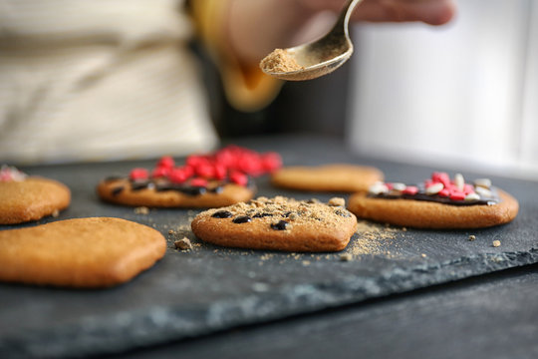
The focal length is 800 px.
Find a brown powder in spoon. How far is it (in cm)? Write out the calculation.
Location: (280, 62)
Edge pixels: (260, 62), (304, 68)
Apparent span = √((304 − 260)² + (68 − 62)²) = 44 px
Real span ≈ 1.9 cm
Distance from the camera = focal length × real span ÷ apparent span = 800 × 1.9 ÷ 44 = 34.5 cm
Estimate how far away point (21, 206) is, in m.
0.350
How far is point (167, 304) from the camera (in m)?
0.269
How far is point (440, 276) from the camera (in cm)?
30.4
